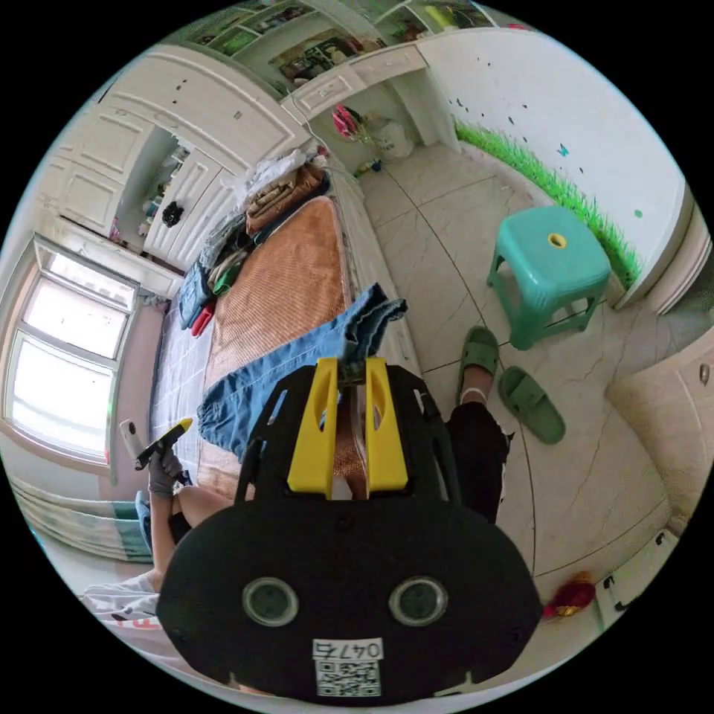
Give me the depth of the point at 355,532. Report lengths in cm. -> about 4.3 centimeters
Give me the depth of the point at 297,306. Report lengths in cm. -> about 47.8 centimeters
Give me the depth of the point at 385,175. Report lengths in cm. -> about 129.6 centimeters
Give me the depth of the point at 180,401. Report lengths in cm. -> about 88.1 centimeters
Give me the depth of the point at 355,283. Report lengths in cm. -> about 44.3 centimeters
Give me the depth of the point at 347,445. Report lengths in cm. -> about 30.8 centimeters
